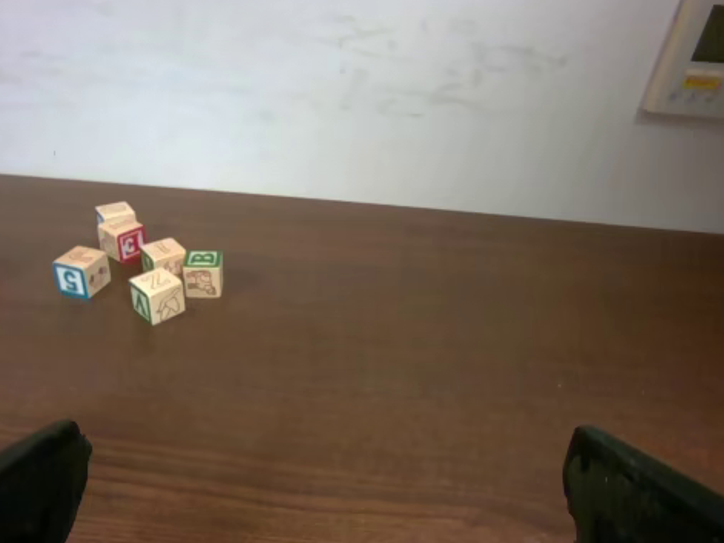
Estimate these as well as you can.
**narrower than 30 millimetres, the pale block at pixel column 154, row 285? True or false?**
false

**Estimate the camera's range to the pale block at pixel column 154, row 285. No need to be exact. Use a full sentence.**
The distance from the camera to the pale block at pixel column 154, row 285 comes out to 385 millimetres.

